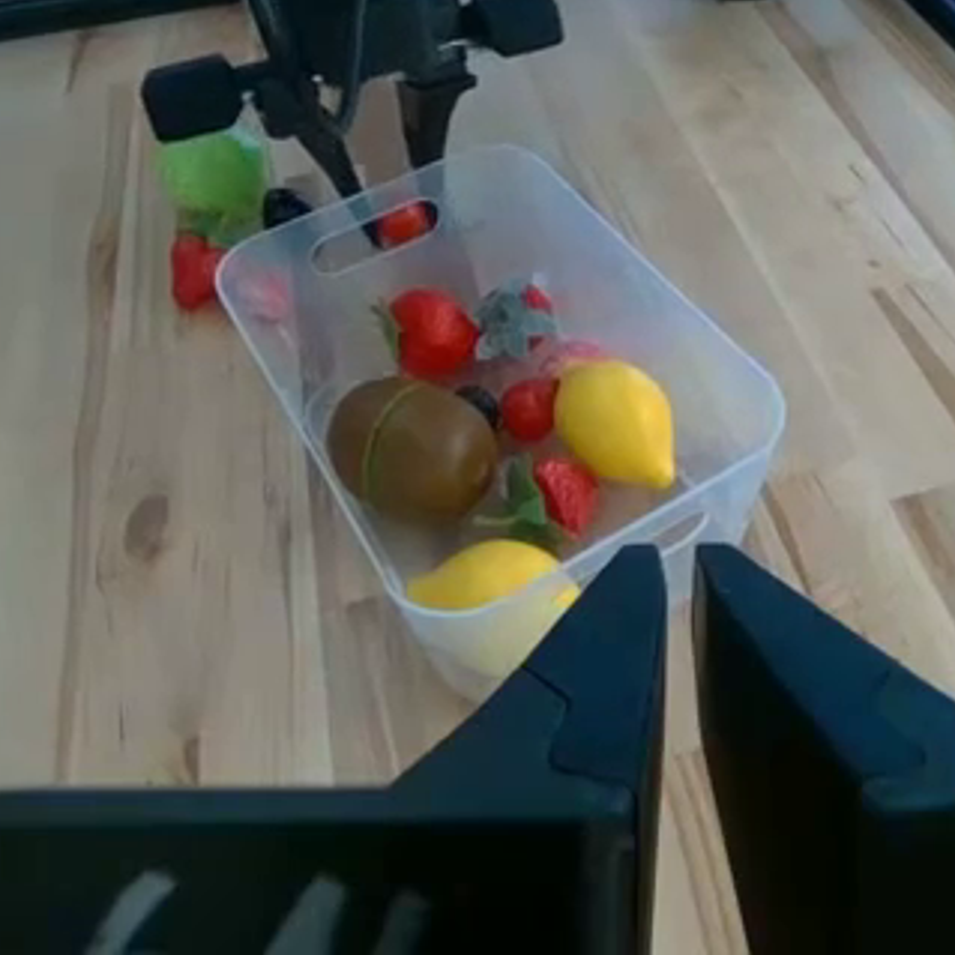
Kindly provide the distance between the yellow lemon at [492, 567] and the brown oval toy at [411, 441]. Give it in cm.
7.6 centimeters
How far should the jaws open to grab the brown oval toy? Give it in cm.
6.6 centimeters
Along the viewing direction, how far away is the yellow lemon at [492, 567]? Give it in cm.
29.9 centimeters
